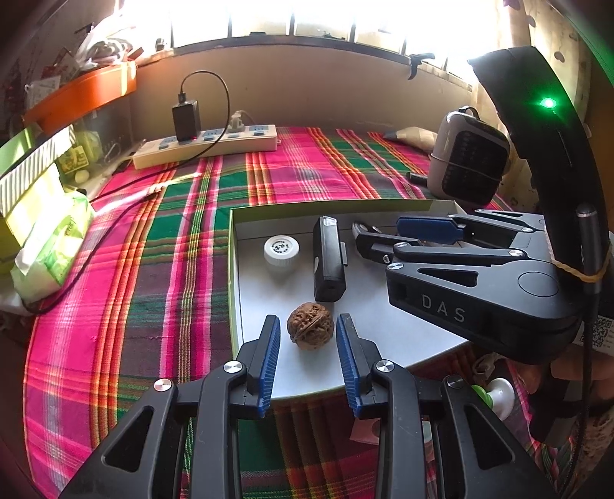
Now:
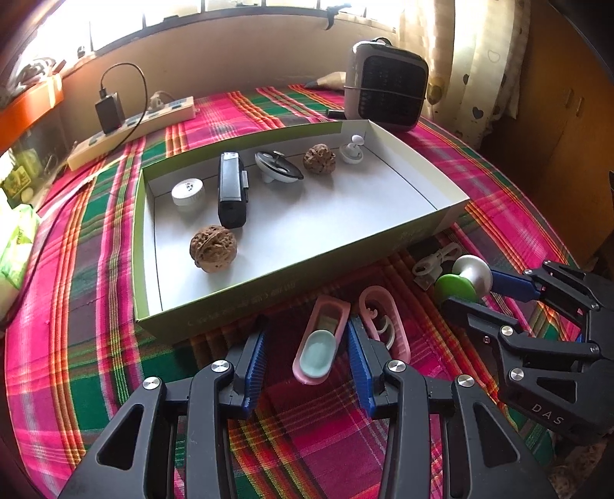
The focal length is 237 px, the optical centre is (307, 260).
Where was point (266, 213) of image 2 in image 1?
[356, 290]
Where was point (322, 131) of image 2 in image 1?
[414, 208]
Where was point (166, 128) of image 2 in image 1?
[246, 153]
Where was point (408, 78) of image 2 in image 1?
[492, 159]
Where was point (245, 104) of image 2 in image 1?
[328, 147]
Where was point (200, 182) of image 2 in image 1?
[296, 245]
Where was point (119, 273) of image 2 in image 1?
[193, 318]
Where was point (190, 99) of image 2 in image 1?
[272, 127]
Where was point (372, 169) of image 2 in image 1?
hidden
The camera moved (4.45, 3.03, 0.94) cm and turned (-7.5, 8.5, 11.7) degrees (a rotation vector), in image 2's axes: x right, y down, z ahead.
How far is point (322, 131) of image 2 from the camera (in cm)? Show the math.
Same point in image 1: (414, 208)
Lens distortion: too large to triangulate
Estimated depth ≈ 21.5 cm
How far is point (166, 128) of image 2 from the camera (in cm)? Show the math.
Same point in image 1: (246, 153)
Lens distortion: too large to triangulate
Estimated depth ≈ 27.9 cm
